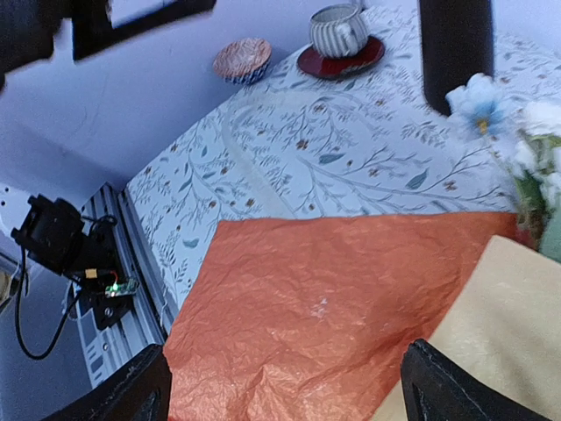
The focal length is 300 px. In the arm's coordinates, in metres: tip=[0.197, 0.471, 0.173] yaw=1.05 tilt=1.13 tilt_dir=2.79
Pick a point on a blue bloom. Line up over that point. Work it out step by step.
Blue bloom: pixel (478, 105)
Spot straight below the gripper: (352, 383)
Error right in the picture: about 0.159 m
Error up in the picture: about 0.182 m
Picture right, in the arm's axes = (cos(yaw), sin(yaw)) = (cos(1.05), sin(1.05)) = (0.498, 0.867)
Picture up, in the arm's axes = (-sin(yaw), cos(yaw)) = (-0.867, 0.498)
Move = error right * picture right + error up * picture up = 0.159 * (0.498, 0.867) + 0.182 * (-0.867, 0.498) = (-0.079, 0.228) m
Goal = tip + move = (0.197, 0.471) + (-0.079, 0.228) = (0.118, 0.699) m
Distance to move = sqrt((-0.079)^2 + 0.228^2) = 0.241 m
Lined up before the move (within 0.02 m)? 0.241 >= 0.02, so no
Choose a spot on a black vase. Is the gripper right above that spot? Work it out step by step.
Black vase: pixel (457, 26)
Spot straight below the gripper: (352, 383)
Error right in the picture: about 0.180 m
Error up in the picture: about 0.261 m
Picture right, in the arm's axes = (cos(yaw), sin(yaw)) = (cos(1.05), sin(1.05)) = (0.498, 0.867)
Picture up, in the arm's axes = (-sin(yaw), cos(yaw)) = (-0.867, 0.498)
Move = error right * picture right + error up * picture up = 0.180 * (0.498, 0.867) + 0.261 * (-0.867, 0.498) = (-0.137, 0.286) m
Goal = tip + move = (0.197, 0.471) + (-0.137, 0.286) = (0.060, 0.757) m
Distance to move = sqrt((-0.137)^2 + 0.286^2) = 0.317 m
Lined up (within 0.02 m)? 0.317 >= 0.02, so no
